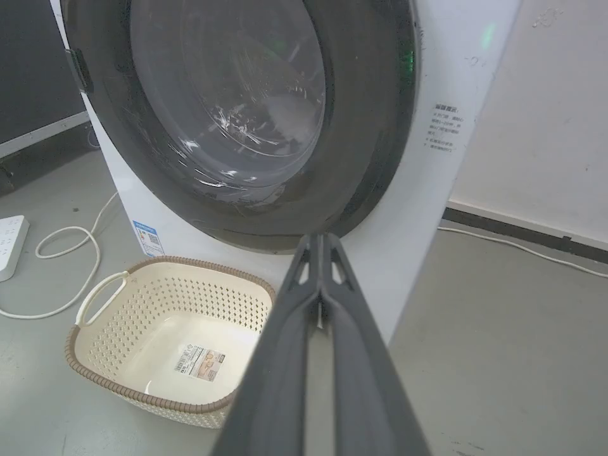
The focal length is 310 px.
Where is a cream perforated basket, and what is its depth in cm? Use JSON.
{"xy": [163, 346], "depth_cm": 60.5}
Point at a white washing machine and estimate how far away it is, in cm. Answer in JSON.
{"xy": [284, 109], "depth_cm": 41.1}
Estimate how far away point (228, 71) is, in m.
0.419
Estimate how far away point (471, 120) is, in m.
0.297
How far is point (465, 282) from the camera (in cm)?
77.3
